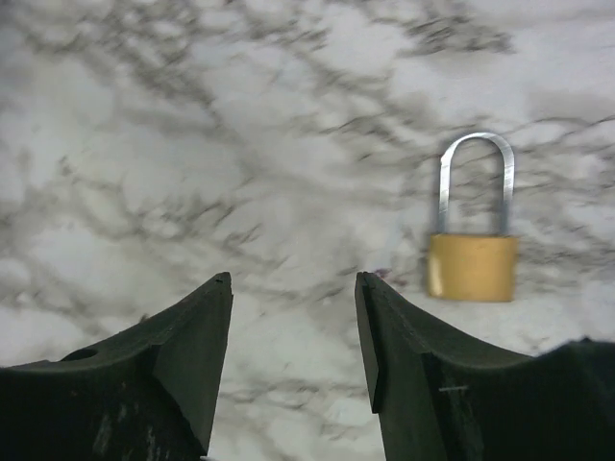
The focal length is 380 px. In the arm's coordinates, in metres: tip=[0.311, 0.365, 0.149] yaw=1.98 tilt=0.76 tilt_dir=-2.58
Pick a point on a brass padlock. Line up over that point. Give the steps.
Brass padlock: pixel (471, 268)
Spot straight below the gripper: (330, 237)
Offset right in the picture ~ 0.096 m
Offset up in the picture ~ -0.019 m
Picture right, in the arm's axes = (cos(yaw), sin(yaw)) = (cos(1.98), sin(1.98)) = (-0.398, 0.917)
Picture up, in the arm's axes = (-sin(yaw), cos(yaw)) = (-0.917, -0.398)
Move = offset right * picture right + offset up * picture up = 0.096 * (-0.398, 0.917) + (-0.019) * (-0.917, -0.398) = (-0.021, 0.096) m
Target = tip + move = (0.311, 0.365) + (-0.021, 0.096) = (0.290, 0.461) m
Length of the move = sqrt((-0.021)**2 + 0.096**2) = 0.098 m
Already lined up (within 0.02 m)? 0.098 >= 0.02, so no
